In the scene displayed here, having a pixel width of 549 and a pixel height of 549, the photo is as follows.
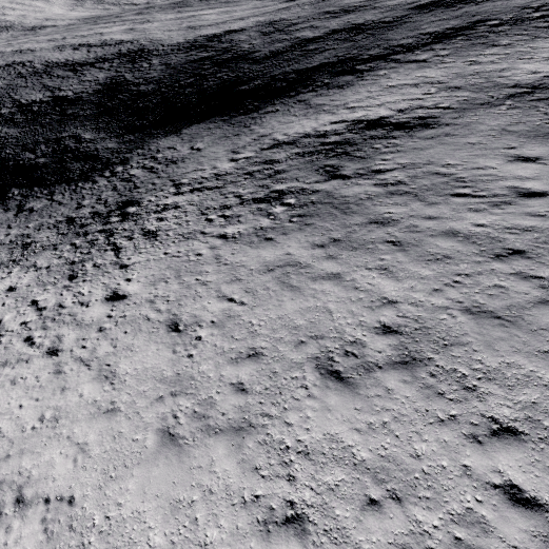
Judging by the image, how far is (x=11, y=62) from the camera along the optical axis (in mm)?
74611

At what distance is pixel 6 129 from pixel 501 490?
6782 centimetres

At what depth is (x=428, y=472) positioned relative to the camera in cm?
611

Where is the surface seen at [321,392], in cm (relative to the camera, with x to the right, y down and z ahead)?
(114, 277, 805)

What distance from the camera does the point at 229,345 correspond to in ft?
33.9

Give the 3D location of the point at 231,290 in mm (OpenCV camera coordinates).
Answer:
(-1593, 563, 12732)

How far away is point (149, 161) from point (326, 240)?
89.7ft

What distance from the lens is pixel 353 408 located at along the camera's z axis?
295 inches

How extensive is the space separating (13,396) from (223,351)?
731 centimetres

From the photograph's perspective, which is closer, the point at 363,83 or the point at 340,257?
the point at 340,257

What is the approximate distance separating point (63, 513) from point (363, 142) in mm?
20967

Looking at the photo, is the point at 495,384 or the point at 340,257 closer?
the point at 495,384

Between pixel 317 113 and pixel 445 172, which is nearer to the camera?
pixel 445 172

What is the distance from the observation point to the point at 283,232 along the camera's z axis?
49.4ft

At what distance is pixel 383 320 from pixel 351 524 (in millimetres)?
4831

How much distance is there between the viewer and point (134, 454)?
26.9ft

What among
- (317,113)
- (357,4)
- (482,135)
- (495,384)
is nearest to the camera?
(495,384)

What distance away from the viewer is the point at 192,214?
20589 mm

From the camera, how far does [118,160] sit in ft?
122

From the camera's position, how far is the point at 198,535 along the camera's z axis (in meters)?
6.39

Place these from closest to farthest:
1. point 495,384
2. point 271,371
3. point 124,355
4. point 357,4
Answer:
point 495,384 → point 271,371 → point 124,355 → point 357,4

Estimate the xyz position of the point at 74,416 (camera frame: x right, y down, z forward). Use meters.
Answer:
(-5.58, 3.95, 9.84)

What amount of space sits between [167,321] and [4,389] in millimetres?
5746
